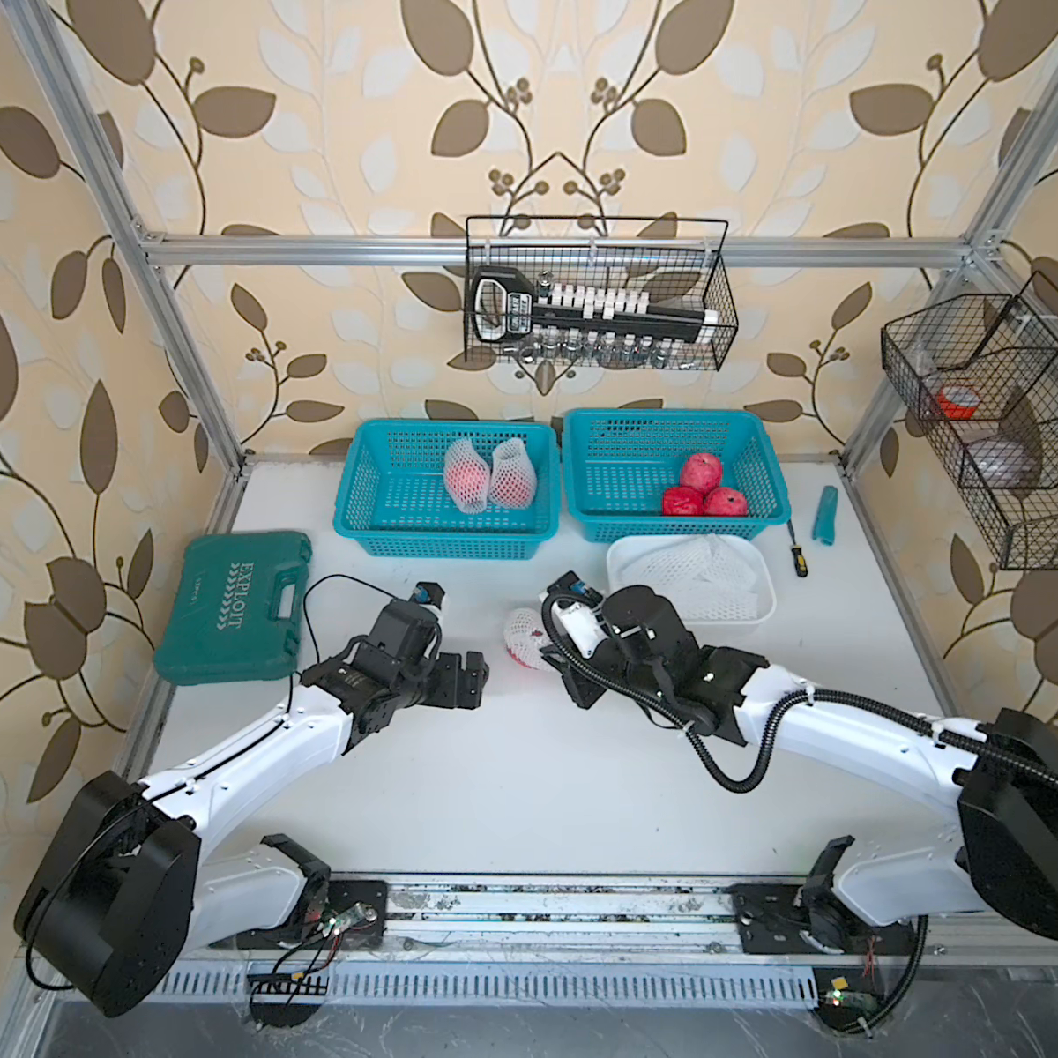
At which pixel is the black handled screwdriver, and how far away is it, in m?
(801, 566), 1.062 m
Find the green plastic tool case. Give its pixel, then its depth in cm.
(237, 611), 96.5 cm
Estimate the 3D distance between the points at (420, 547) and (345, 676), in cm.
42.8
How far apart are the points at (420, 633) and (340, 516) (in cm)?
39.4
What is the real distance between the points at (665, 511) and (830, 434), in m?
0.404
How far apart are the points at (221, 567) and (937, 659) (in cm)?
113.2
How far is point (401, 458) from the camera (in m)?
1.188
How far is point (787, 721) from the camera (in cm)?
54.3
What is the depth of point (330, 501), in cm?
103.5
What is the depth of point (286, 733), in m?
0.540
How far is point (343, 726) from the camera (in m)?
0.577
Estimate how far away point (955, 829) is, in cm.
46.2
